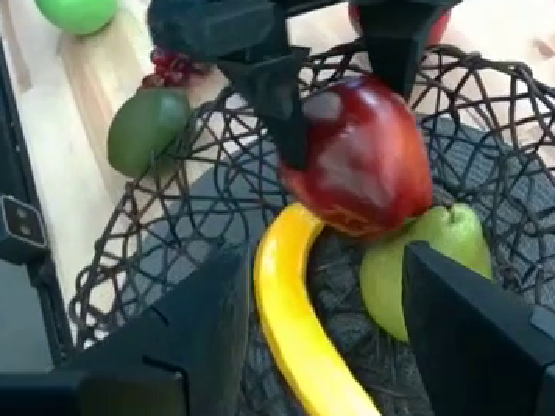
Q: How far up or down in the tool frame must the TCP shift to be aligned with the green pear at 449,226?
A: 5.9 cm down
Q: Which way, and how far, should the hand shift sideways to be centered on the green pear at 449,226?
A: 7.4 cm to the right
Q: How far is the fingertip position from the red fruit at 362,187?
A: About 15.3 cm
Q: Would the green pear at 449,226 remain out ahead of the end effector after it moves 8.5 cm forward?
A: Yep
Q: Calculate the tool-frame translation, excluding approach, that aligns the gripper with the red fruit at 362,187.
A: 2.5 cm to the right and 3.5 cm down
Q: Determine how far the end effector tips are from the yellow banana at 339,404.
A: About 20.0 cm
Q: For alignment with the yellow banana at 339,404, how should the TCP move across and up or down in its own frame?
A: 1.6 cm to the right and 15.5 cm down
